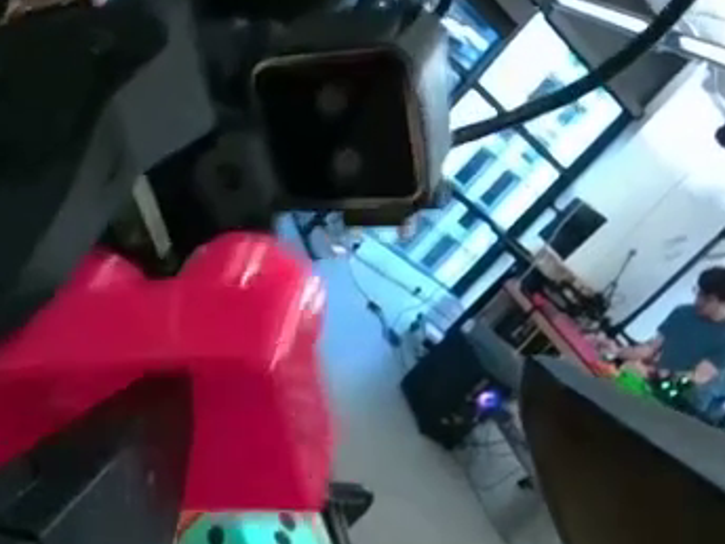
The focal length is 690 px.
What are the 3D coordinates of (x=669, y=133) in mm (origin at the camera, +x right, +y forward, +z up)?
(1871, 4382, 847)

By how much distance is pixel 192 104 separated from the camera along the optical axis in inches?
5.48

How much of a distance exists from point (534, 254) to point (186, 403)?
4.427m

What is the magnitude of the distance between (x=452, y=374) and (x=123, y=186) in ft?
11.865

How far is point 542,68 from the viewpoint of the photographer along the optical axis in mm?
4389

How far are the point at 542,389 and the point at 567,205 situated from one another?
4524 millimetres

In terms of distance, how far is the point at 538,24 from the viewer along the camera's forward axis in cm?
432.6

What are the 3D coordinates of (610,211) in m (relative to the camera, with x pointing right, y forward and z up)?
(1.518, 4.385, 0.370)

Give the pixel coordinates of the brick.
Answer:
(239, 380)

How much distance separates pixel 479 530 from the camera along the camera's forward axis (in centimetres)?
314.5

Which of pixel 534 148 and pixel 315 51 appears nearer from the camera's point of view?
pixel 315 51

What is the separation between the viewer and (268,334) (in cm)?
9.2

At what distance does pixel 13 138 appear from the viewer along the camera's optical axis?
0.126 m

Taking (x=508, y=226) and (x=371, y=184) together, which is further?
(x=508, y=226)

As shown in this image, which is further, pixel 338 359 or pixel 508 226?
pixel 508 226

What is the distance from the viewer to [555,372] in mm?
107

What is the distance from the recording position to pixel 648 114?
4.438 metres

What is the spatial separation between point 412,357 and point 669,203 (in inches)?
71.73
